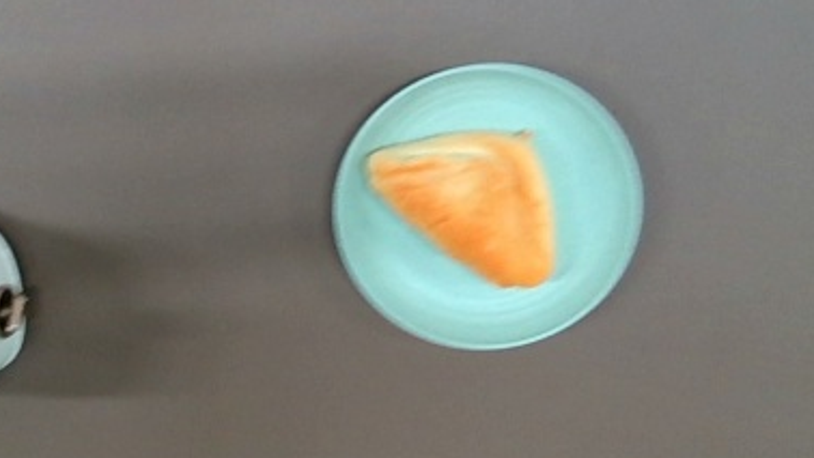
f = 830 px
width across the pale green plate = 21 centimeters
the pale green plate distance from viewpoint = 59 centimeters
